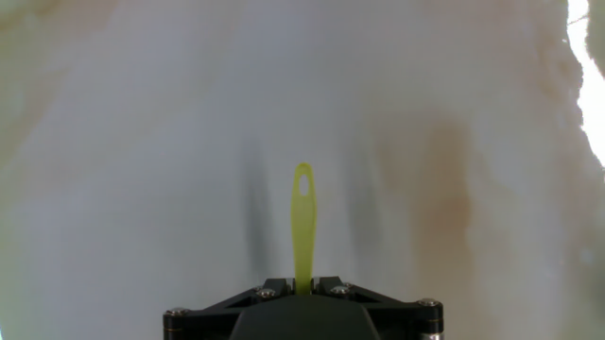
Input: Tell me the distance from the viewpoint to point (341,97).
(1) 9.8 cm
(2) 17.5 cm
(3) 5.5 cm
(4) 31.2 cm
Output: (4)
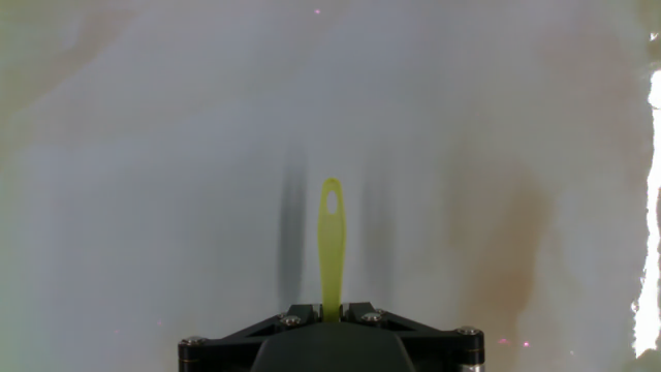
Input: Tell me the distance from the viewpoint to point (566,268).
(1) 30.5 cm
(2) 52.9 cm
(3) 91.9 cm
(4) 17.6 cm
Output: (1)
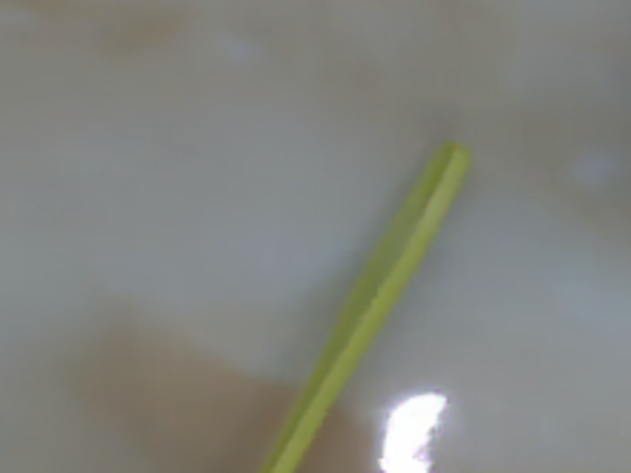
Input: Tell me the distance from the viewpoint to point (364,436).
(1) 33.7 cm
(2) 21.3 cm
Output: (1)
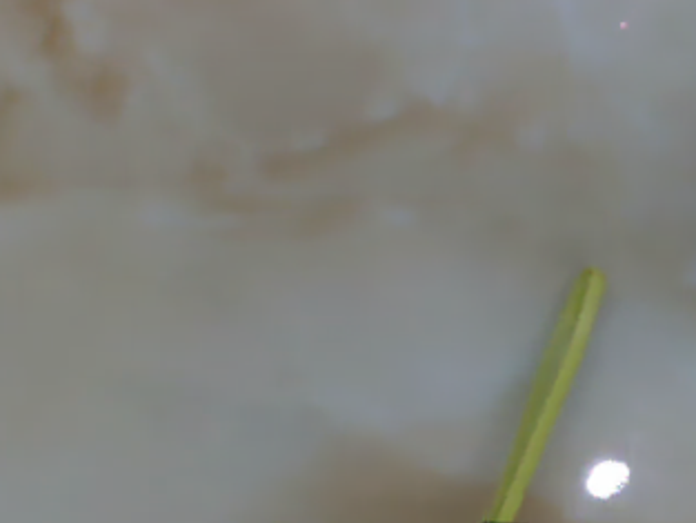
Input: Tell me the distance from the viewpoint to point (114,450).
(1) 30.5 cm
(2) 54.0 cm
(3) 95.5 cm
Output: (1)
